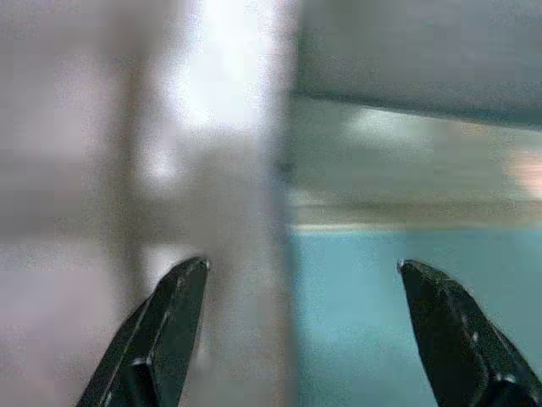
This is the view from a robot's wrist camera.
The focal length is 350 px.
Need to know how much deeper point (x=441, y=198) is than point (x=135, y=378). Use centimeters.
77.5 centimeters

Camera distance of point (x=170, y=363) (centimeters)?
8.2 centimeters

Of point (x=472, y=392) and point (x=514, y=229), is the latter farther from the camera? Return a boolean.
True

Estimate the real-world distance between point (x=528, y=375) and point (x=509, y=371). Use centimeters.
0.5 centimeters

Range to point (x=528, y=375) (centimeters)?
6.9 centimeters

